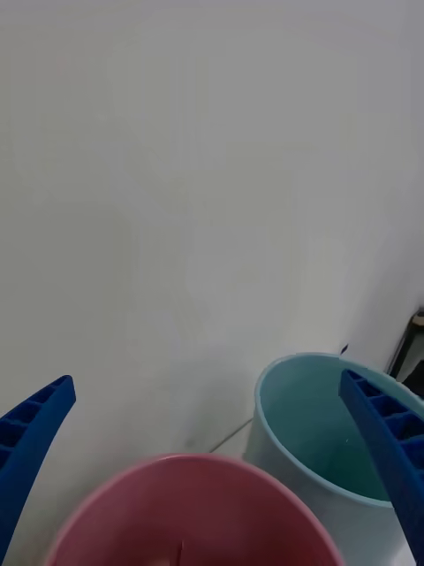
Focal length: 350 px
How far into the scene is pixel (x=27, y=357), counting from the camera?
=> about 22.9 centimetres
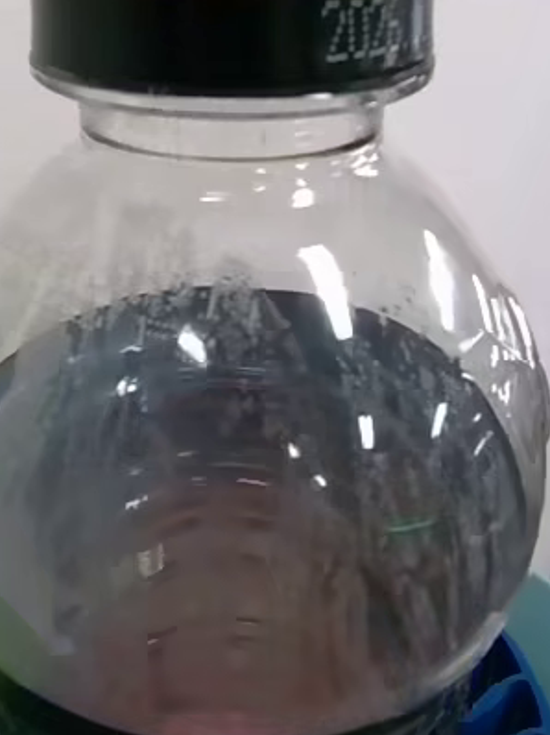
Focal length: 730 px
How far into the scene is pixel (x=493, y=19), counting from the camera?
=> about 48.8 centimetres
